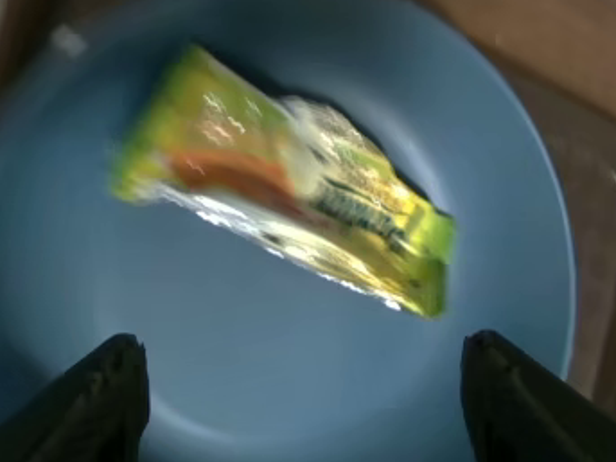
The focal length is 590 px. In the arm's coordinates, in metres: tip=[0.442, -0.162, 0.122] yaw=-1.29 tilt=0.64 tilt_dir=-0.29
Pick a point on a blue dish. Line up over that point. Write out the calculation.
Blue dish: pixel (304, 378)
Where the gripper would land: (168, 273)
Error right in the picture ≈ 0.053 m
Error up in the picture ≈ -0.042 m
Picture right, in the arm's axes = (cos(yaw), sin(yaw)) = (cos(-1.29), sin(-1.29)) = (0.277, -0.961)
Picture up, in the arm's axes = (-sin(yaw), cos(yaw)) = (0.961, 0.277)
Move = error right · picture right + error up · picture up = 0.053 · (0.277, -0.961) + (-0.042) · (0.961, 0.277) = (-0.026, -0.063) m
Goal = tip + move = (0.442, -0.162) + (-0.026, -0.063) = (0.416, -0.225) m
Distance to move = √((-0.026)² + (-0.063)²) = 0.068 m
Lined up already (within 0.02 m)? 0.068 ≥ 0.02, so no
